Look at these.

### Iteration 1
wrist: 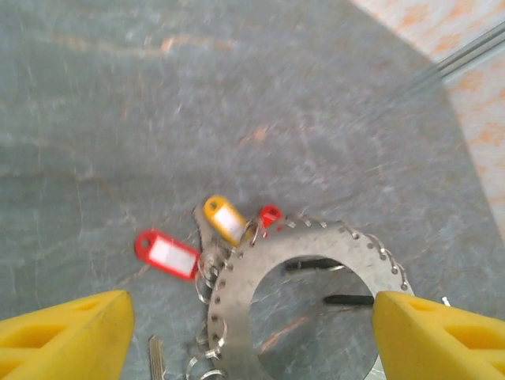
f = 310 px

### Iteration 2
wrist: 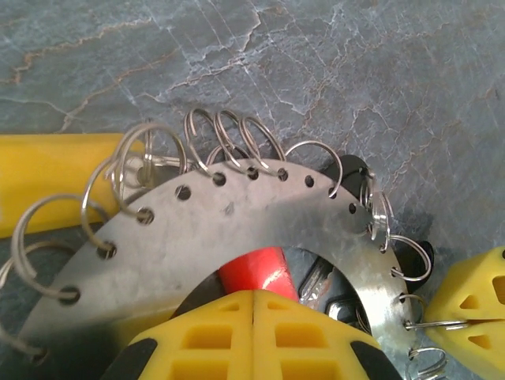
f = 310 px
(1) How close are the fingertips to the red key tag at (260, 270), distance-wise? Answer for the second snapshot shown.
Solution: About 0.4 inches straight-line.
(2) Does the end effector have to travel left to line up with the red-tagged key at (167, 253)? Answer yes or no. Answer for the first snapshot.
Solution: Yes
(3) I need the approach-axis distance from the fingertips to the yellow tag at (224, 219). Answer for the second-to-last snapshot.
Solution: 5.3 inches more.
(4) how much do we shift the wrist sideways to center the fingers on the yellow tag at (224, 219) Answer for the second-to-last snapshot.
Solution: Looks like 0.8 inches left.
